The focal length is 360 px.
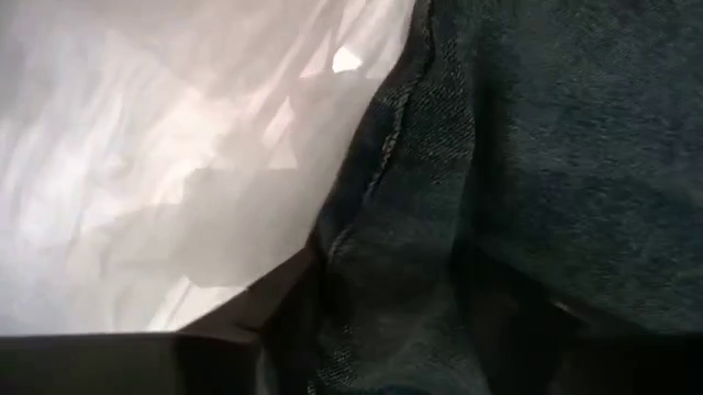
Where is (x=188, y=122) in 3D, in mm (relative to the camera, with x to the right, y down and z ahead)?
(-41, -19, 88)

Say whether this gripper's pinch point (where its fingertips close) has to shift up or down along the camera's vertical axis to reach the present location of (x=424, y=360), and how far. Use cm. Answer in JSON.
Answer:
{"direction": "down", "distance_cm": 2.6}

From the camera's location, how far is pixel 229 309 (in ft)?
0.220

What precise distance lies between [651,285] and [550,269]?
0.029 meters

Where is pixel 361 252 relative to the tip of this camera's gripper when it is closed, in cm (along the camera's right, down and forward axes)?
(-0.8, -0.6, -1.9)

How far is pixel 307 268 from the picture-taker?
8.8cm

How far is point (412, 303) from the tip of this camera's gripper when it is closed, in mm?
17

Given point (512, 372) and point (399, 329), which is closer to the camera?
point (512, 372)

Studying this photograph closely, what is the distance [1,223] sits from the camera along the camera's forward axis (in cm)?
9.2

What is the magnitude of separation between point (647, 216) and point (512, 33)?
0.195ft

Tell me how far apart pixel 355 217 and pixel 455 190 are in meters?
0.026

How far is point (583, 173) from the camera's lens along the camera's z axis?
0.088 m

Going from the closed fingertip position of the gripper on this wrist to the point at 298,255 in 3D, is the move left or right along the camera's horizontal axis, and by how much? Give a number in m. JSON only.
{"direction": "left", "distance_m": 0.025}

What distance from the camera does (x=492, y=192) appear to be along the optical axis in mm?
90

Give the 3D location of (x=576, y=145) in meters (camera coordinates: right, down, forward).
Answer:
(0.054, -0.014, 0.087)

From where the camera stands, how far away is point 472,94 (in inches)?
3.35

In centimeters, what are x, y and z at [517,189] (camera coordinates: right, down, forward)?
(4.0, -0.3, 8.8)

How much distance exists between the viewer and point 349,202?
88 millimetres

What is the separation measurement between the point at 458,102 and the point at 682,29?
0.174 feet

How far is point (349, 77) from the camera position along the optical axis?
0.082 metres

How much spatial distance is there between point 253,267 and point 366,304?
0.108ft

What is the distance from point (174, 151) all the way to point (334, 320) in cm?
6.0

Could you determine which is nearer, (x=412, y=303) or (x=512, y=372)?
(x=512, y=372)

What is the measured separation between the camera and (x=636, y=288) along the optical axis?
96mm
